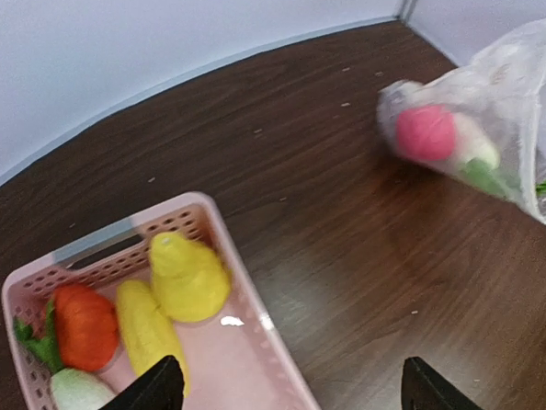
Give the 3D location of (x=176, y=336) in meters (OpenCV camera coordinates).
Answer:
(-0.085, 0.113, 0.243)

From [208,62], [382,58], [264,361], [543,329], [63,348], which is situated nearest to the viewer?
[63,348]

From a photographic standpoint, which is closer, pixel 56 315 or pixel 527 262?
pixel 56 315

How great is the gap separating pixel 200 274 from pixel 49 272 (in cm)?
13.6

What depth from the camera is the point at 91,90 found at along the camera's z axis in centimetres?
35.5

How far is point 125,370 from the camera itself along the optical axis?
0.245 m

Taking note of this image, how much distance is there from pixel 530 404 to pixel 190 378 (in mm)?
416

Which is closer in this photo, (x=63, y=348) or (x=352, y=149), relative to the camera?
(x=63, y=348)

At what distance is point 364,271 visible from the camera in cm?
31.1

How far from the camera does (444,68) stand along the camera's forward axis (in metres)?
0.502

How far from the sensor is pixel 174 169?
0.351m

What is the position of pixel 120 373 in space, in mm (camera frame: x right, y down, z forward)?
(-149, 160, 243)

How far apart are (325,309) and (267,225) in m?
0.106

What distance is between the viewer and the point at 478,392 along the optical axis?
25.1 cm

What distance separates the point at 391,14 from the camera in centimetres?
58.6

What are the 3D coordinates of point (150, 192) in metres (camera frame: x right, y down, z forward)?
(-0.140, -0.015, 0.335)

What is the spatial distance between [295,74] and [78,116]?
1.066 ft

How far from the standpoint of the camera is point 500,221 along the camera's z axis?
355 millimetres

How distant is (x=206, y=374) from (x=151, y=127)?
0.303 meters

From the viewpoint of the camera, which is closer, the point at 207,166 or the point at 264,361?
the point at 264,361

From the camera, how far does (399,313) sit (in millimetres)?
292

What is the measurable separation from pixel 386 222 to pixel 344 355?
15.7 centimetres

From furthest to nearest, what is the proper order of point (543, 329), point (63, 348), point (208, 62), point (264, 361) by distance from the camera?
point (208, 62), point (543, 329), point (264, 361), point (63, 348)
